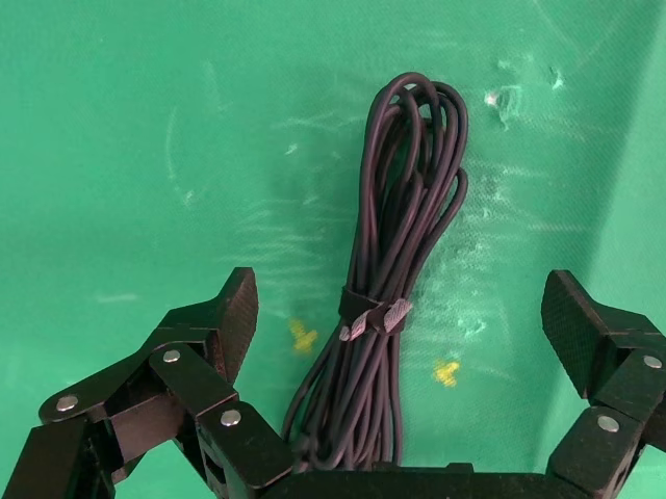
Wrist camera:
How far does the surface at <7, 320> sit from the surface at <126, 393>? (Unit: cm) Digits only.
17.7

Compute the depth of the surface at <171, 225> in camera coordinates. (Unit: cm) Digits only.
21.6

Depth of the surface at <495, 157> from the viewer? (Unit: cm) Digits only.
19.3

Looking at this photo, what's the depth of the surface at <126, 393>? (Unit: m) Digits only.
0.102

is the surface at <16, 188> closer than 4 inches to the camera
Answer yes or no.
no

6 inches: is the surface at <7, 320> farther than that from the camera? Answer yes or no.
yes

